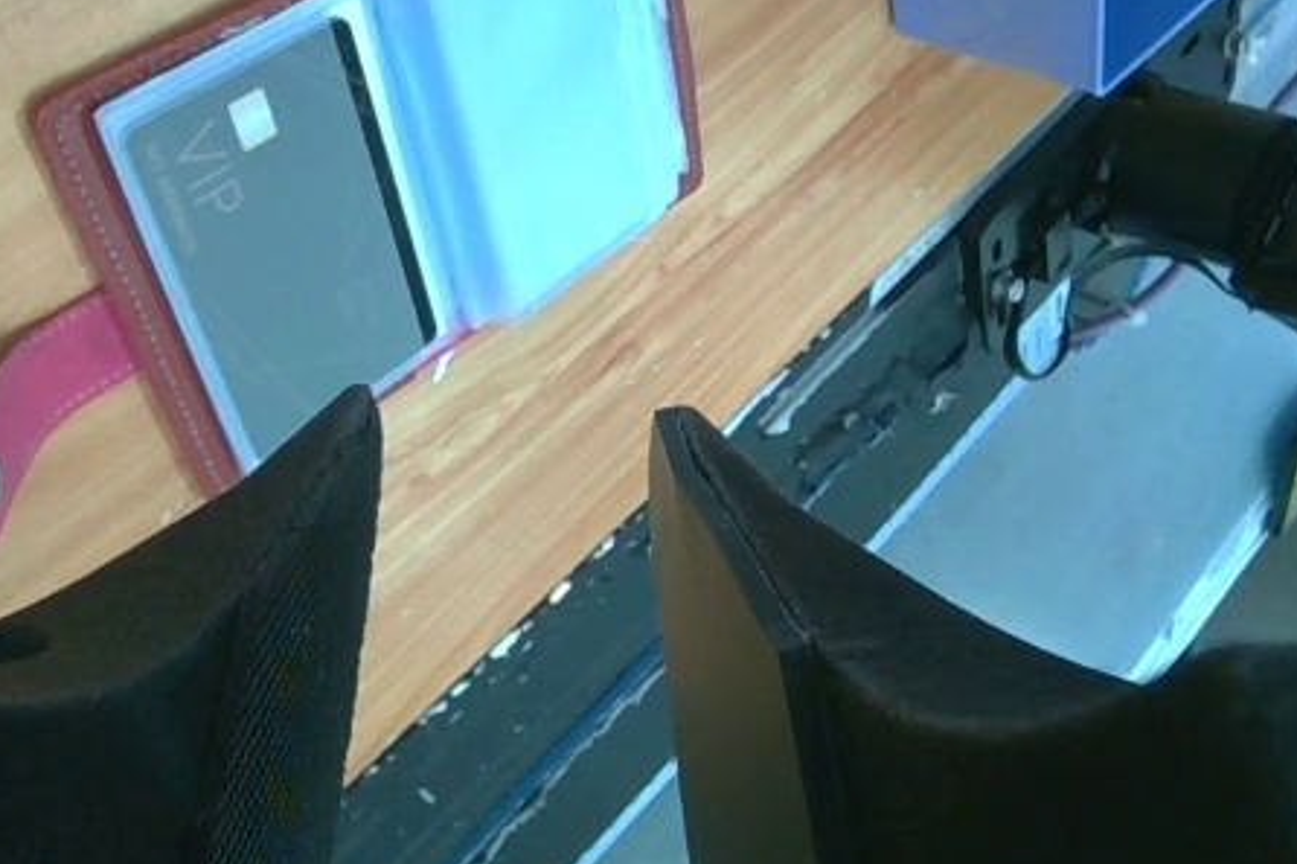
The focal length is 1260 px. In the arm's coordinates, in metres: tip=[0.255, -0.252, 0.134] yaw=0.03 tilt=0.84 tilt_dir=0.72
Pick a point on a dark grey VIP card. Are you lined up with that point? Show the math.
Dark grey VIP card: pixel (266, 155)
Spot straight below the gripper: (115, 171)
Gap right in the image ≈ 0.032 m
Gap up in the image ≈ -0.003 m
Image right, in the arm's axes = (cos(yaw), sin(yaw)) = (cos(0.03), sin(0.03)) = (1.000, 0.030)
Image up, in the arm's axes = (-sin(yaw), cos(yaw)) = (-0.030, 1.000)
Move = gap right × image right + gap up × image up = 0.032 × (1.000, 0.030) + (-0.003) × (-0.030, 1.000) = (0.032, -0.002) m
New position = tip + move = (0.255, -0.252) + (0.032, -0.002) = (0.287, -0.254) m
Distance to move = √(0.032² + (-0.002)²) = 0.032 m
Lined up (within 0.02 m)? 0.032 ≥ 0.02, so no
